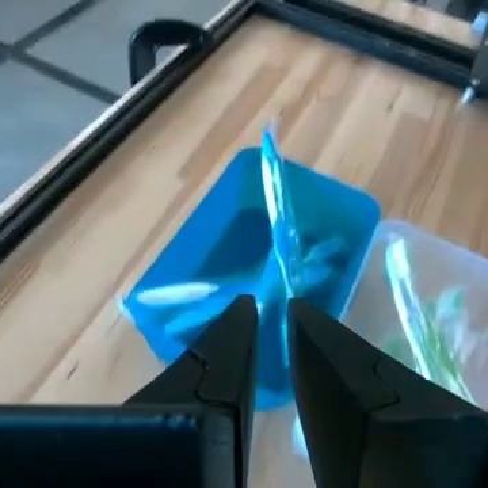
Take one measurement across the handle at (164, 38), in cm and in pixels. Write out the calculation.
True size ≈ 8.7 cm
Opposite edges: (128, 60), (192, 23)
Size in the image = √((192 - 128)² + (60 - 23)²) = 74 px
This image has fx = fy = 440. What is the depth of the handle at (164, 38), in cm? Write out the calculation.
Depth = focal length × true size / size in the image = 440 × 8.7 / 74 = 51.7 cm
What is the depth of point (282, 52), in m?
0.57
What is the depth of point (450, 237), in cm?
42.1
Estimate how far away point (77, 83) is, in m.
1.80
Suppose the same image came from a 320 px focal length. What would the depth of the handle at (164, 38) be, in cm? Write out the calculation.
Depth = focal length × true size / size in the image = 320 × 8.7 / 74 = 37.6 cm
